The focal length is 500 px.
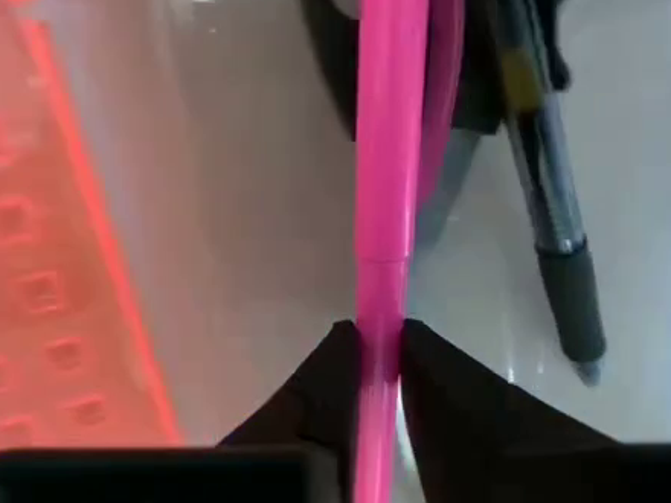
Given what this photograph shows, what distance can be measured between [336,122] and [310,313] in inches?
1.82

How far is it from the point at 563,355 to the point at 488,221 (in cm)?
4.9

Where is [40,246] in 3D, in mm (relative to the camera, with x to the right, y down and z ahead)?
(-60, -1, 99)

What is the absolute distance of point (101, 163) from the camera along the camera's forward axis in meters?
0.097

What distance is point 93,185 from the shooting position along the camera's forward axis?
0.319 feet

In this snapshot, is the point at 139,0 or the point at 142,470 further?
the point at 139,0

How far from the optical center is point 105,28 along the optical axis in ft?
0.306

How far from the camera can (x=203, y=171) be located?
0.349 ft

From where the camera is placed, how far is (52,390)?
0.366 ft

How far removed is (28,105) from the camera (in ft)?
0.294

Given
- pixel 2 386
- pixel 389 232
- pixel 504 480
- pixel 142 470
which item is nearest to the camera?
pixel 142 470

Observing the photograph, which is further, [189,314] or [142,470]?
[189,314]

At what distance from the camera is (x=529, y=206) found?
0.112 meters

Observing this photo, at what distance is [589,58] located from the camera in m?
0.111

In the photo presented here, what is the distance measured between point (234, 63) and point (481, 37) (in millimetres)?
48

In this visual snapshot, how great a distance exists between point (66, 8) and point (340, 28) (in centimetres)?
5.2

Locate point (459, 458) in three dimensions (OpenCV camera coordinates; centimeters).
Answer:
(1.7, 2.9, 7.0)

